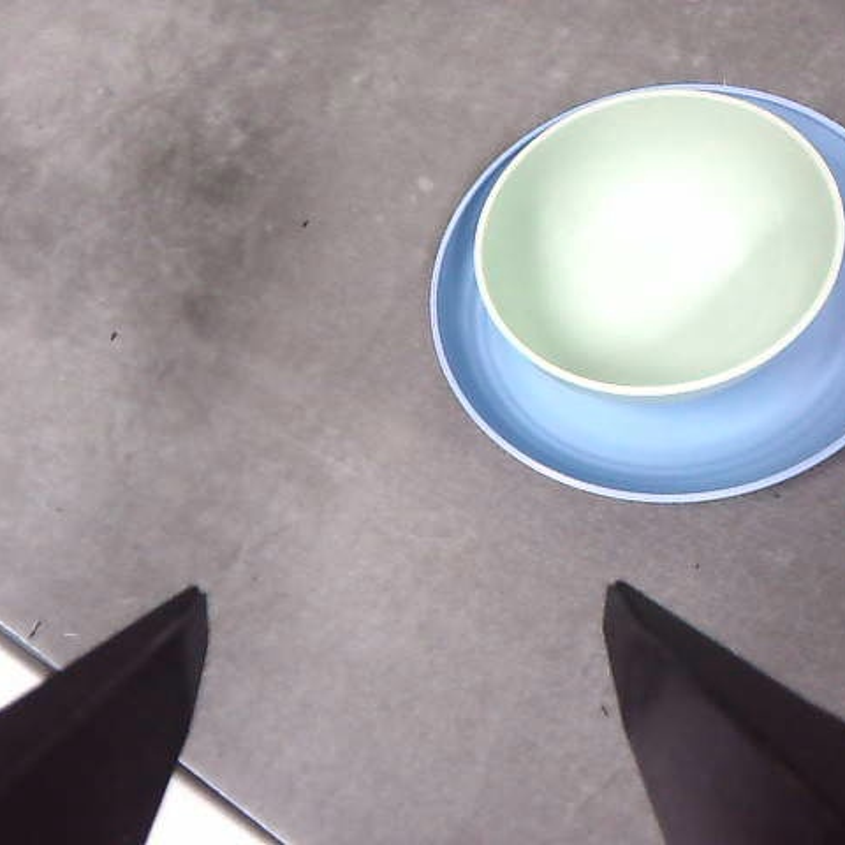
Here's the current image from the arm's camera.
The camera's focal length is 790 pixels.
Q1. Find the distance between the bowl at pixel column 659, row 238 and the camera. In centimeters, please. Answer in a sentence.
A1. The camera is 37.6 cm from the bowl at pixel column 659, row 238.

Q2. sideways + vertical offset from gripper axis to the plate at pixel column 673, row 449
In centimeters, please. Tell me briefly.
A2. Go 11.2 cm to the right and 6.0 cm down.

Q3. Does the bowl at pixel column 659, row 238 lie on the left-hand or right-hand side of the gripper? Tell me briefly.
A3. Confirmed: right.

